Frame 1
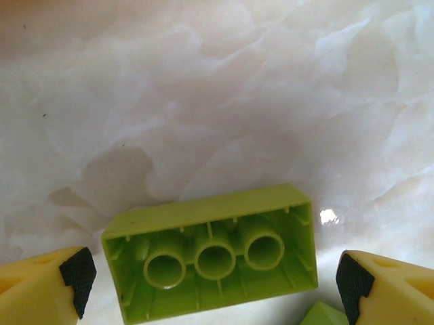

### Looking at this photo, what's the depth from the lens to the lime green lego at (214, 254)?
The depth is 9.2 centimetres.

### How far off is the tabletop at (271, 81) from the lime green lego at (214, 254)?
~6.4 centimetres

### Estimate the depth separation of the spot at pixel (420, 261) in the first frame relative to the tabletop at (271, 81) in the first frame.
by 2.1 centimetres

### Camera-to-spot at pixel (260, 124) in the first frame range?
Close to 9.8 centimetres.

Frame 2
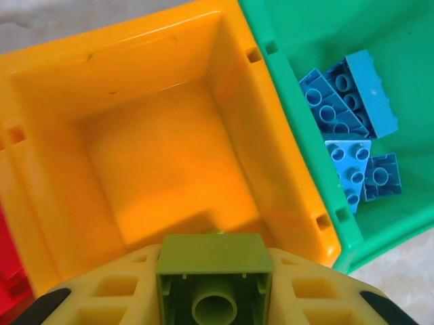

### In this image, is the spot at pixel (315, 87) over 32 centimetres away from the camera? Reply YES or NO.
NO

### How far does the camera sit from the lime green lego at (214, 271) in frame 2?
It's roughly 7.1 centimetres from the lens.

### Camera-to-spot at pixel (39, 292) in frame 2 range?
10.8 centimetres or so.

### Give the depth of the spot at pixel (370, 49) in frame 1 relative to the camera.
Depth: 9.6 centimetres.

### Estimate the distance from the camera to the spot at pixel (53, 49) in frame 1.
It's about 8.7 centimetres away.

